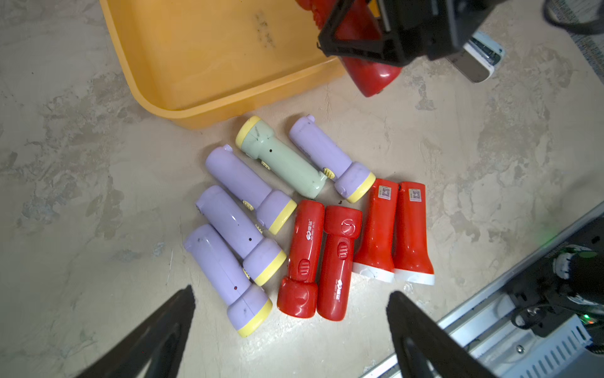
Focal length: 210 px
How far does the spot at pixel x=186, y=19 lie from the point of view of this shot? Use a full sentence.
In this image, the depth of the spot at pixel x=186, y=19 is roughly 31.1 centimetres.
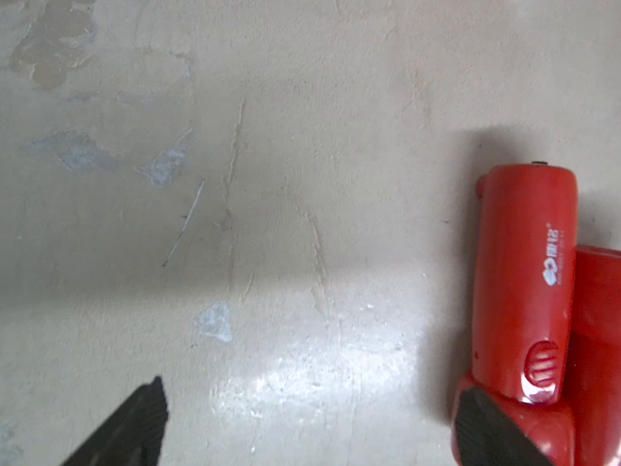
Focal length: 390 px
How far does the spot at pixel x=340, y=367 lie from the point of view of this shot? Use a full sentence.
In this image, the depth of the spot at pixel x=340, y=367 is roughly 18.7 centimetres.
